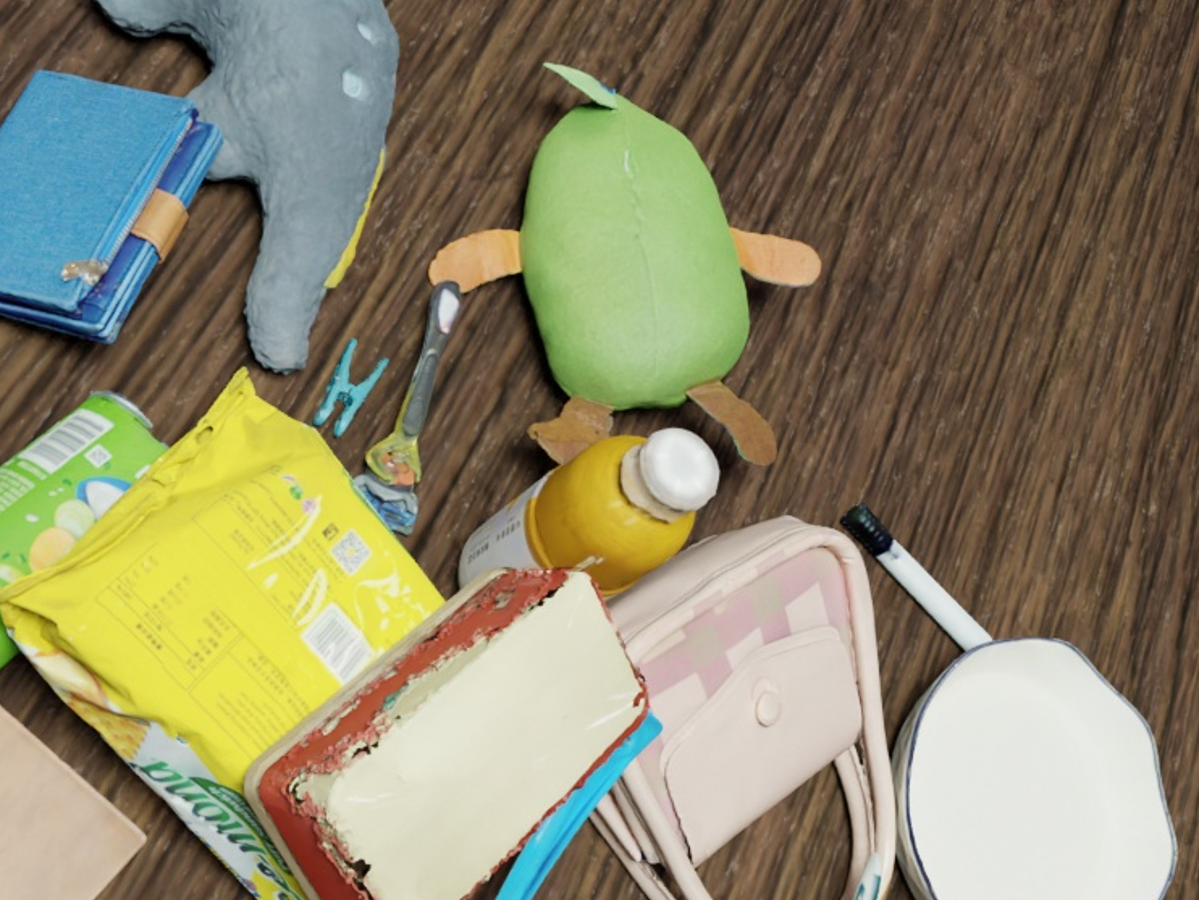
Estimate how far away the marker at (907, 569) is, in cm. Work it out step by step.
Edge pixels: (848, 510), (979, 646)
Real size parallel to the image plane ≈ 11.7 cm
Size in the image = √((979 - 848)² + (646 - 510)²) = 189 px
Focal length ≈ 1480 px
Depth = focal length · real size / size in the image = 1480 · 11.7 / 189 = 91.6 cm
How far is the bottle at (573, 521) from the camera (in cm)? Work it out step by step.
Edge pixels: (458, 586), (687, 429)
Real size parallel to the image plane ≈ 13.4 cm
Size in the image = √((687 - 458)² + (586 - 429)²) = 278 px
Depth = focal length · real size / size in the image = 1480 · 13.4 / 278 = 71.3 cm
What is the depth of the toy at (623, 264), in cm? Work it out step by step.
Edge pixels: (432, 260), (775, 459)
Real size parallel to the image plane ≈ 22.4 cm
Size in the image = √((775 - 432)² + (459 - 260)²) = 397 px
Depth = focal length · real size / size in the image = 1480 · 22.4 / 397 = 83.5 cm
